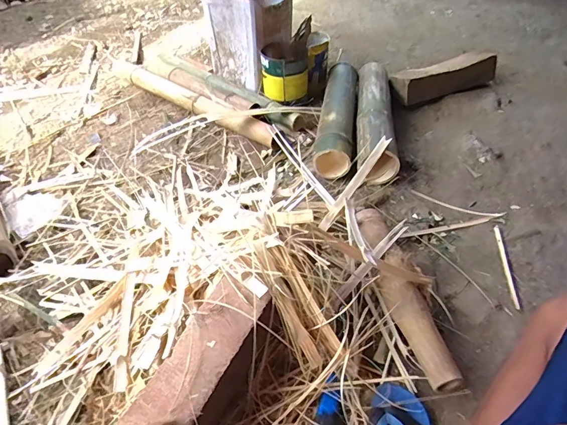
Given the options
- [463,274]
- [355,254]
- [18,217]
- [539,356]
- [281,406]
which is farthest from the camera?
[18,217]

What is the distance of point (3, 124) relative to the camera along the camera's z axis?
160.6cm

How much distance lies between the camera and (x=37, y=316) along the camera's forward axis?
854mm

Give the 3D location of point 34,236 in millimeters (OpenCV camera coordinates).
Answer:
(-683, 65, 1065)

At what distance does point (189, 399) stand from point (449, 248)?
2.423 ft

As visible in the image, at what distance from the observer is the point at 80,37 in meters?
2.267

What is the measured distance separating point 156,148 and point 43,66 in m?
1.121

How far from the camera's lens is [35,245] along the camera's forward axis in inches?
40.99

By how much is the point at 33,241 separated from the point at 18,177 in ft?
1.364

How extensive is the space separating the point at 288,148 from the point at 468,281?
0.637 m

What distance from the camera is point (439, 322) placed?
86.2 cm

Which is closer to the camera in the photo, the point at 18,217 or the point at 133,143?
the point at 18,217

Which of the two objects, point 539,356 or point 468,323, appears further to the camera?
point 468,323

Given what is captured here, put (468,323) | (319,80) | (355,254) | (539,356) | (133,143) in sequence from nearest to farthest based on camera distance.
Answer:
(539,356)
(355,254)
(468,323)
(133,143)
(319,80)

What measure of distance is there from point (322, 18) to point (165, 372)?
238.6 centimetres

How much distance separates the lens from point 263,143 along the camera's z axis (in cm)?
133.4

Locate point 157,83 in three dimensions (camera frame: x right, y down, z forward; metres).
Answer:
(-0.518, -0.531, 1.603)

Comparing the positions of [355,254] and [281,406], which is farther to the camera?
[355,254]

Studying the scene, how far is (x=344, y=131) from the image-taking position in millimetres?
1185

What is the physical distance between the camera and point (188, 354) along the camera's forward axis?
25.70 inches

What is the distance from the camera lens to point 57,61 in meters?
2.019

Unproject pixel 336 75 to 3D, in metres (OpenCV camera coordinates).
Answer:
(0.208, -0.534, 1.511)

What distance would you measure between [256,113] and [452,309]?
897 millimetres
